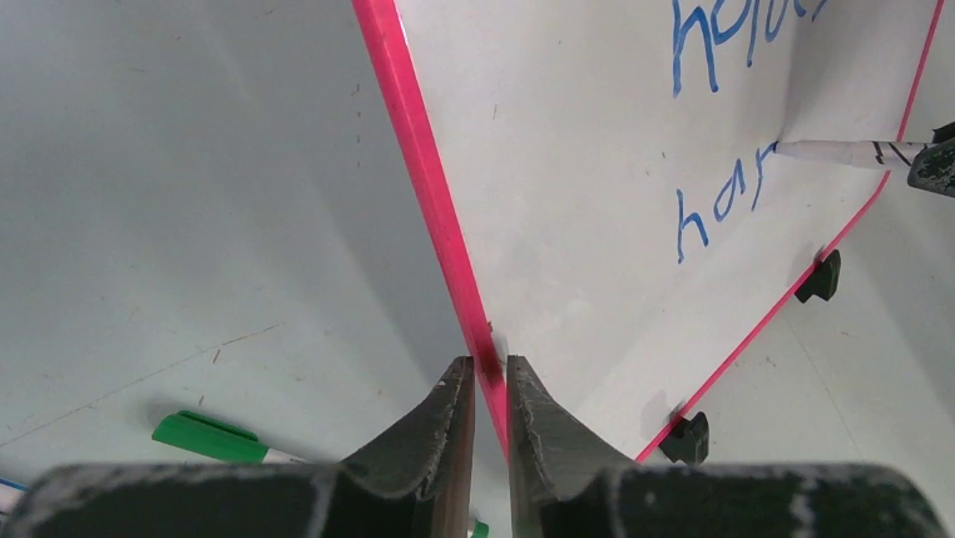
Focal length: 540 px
Input: Would telling the robot to swing its gripper leftward in the camera frame send it toward it or away from it, with respect to the marker at (872, 156)? Answer in JSON.
Output: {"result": "away from it"}
Input: Compared with panning right, does panning the camera left carry less or more chance of the marker at (872, 156) blocking the middle of the view? Answer in JSON.
Output: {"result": "less"}
